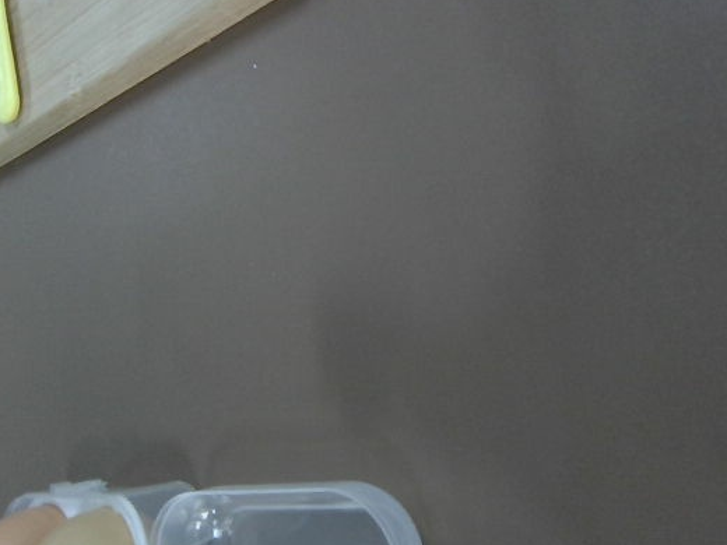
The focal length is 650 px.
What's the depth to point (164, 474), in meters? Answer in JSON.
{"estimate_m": 0.287}
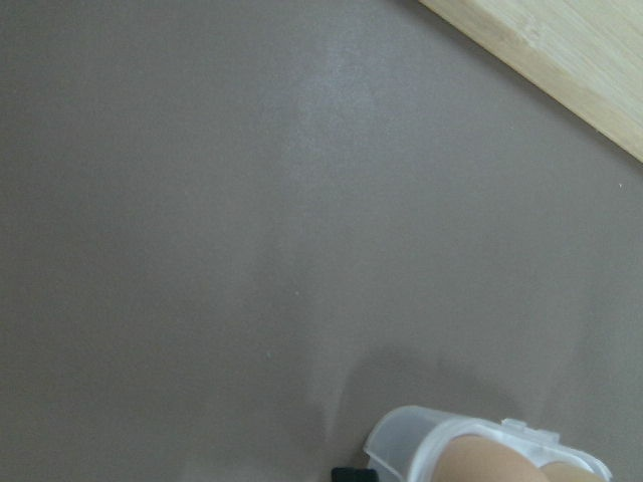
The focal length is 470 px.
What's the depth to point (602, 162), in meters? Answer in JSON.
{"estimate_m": 0.272}
